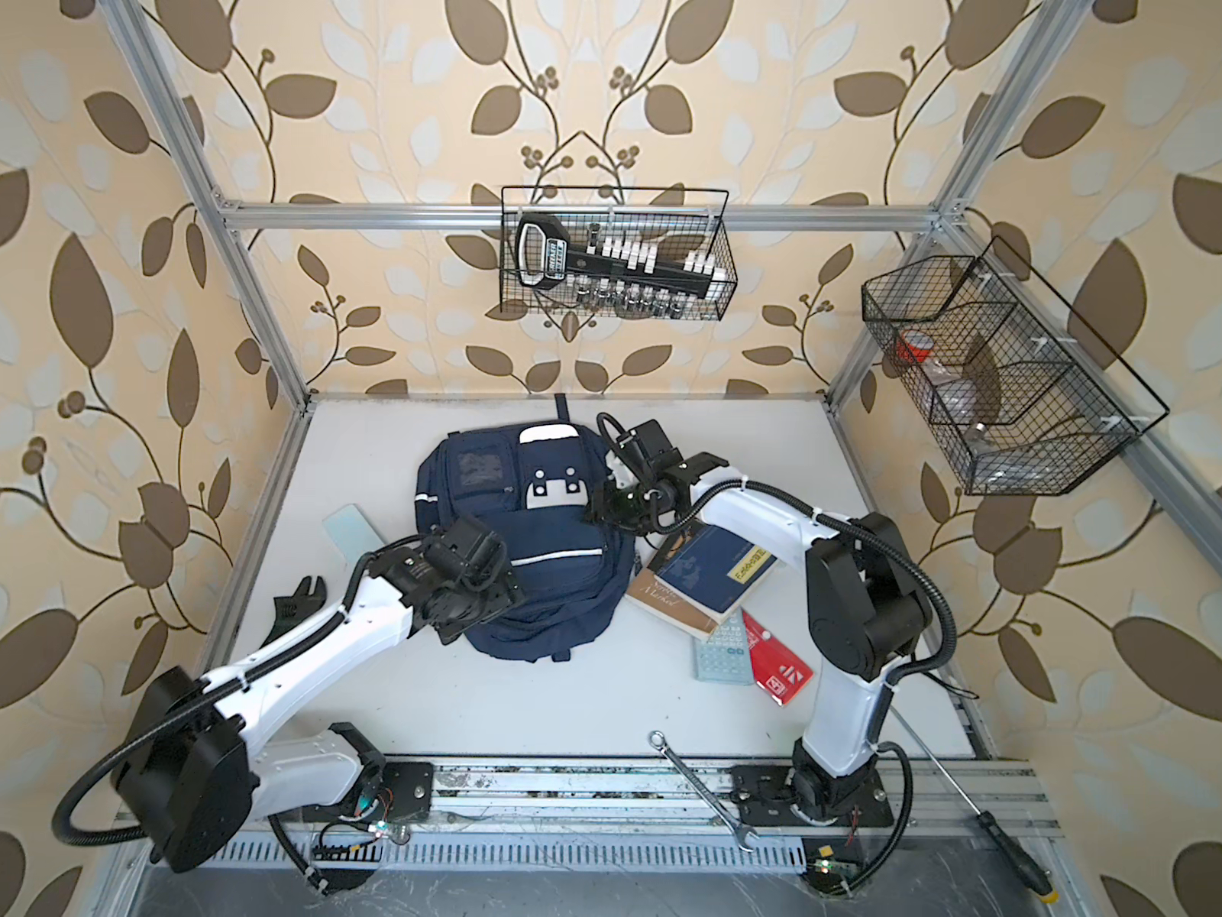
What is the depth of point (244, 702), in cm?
43.2
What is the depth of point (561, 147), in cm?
86.9
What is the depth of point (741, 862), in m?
0.71
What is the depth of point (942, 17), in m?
0.74
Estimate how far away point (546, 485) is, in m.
1.03
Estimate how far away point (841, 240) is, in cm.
99.3
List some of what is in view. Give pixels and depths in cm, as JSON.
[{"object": "brown cover book", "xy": [652, 596], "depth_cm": 91.1}, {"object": "black handled screwdriver", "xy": [1030, 871], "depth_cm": 68.2}, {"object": "black socket set holder", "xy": [621, 277], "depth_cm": 87.6}, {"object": "red object in basket", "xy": [913, 349], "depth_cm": 82.3}, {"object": "silver combination wrench", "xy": [657, 738], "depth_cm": 79.7}]
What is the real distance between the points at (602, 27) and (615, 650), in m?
0.89
